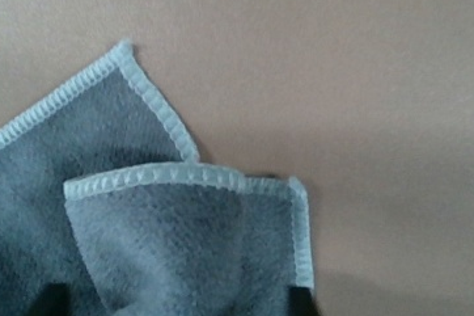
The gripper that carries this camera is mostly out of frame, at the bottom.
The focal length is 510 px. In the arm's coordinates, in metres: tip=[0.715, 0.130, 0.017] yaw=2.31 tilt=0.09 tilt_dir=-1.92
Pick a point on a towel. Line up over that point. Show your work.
Towel: pixel (173, 266)
Spot straight below the gripper: (182, 308)
Gap right in the picture ≈ 0.002 m
Gap up in the picture ≈ 0.024 m
Picture right, in the arm's axes = (cos(yaw), sin(yaw)) = (cos(2.31), sin(2.31)) = (-0.674, 0.739)
Picture up, in the arm's axes = (-sin(yaw), cos(yaw)) = (-0.739, -0.674)
Move = gap right × picture right + gap up × picture up = 0.002 × (-0.674, 0.739) + 0.024 × (-0.739, -0.674) = (-0.019, -0.015) m
Goal = tip + move = (0.715, 0.130) + (-0.019, -0.015) = (0.696, 0.115) m
Distance to move = √((-0.019)² + (-0.015)²) = 0.024 m
Lined up to begin with (within 0.02 m)? 0.024 ≥ 0.02, so no
